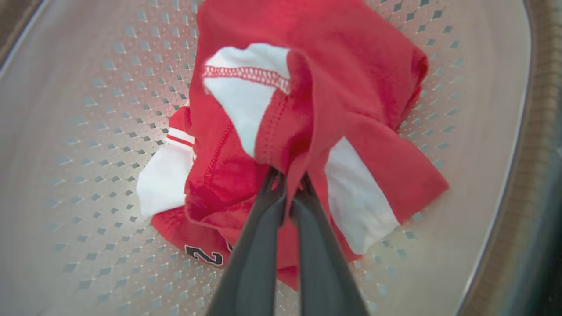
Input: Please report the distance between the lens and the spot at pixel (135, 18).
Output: 0.114 metres.
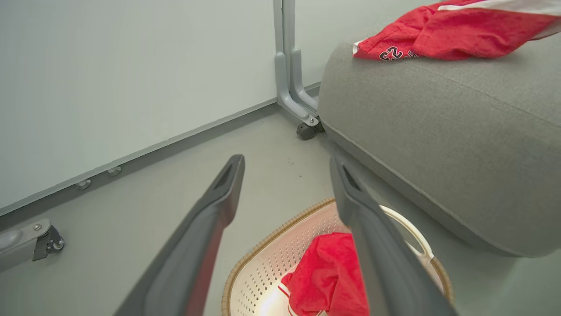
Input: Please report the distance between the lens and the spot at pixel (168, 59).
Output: 0.523 metres.
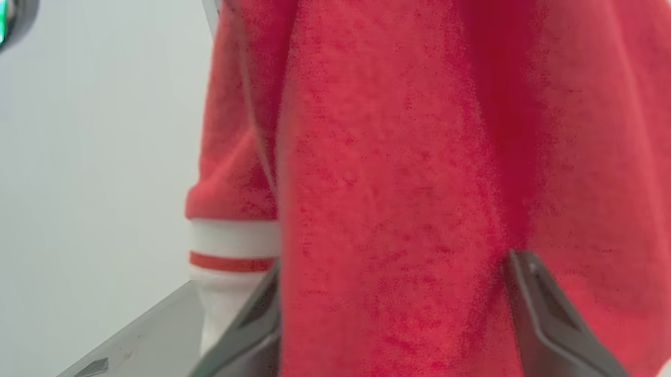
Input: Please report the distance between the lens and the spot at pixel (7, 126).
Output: 0.666 metres.
